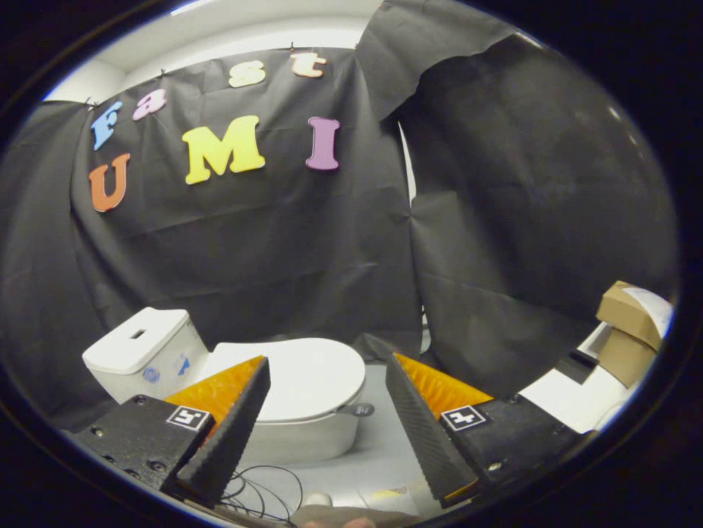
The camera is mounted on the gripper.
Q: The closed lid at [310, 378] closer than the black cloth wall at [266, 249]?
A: Yes
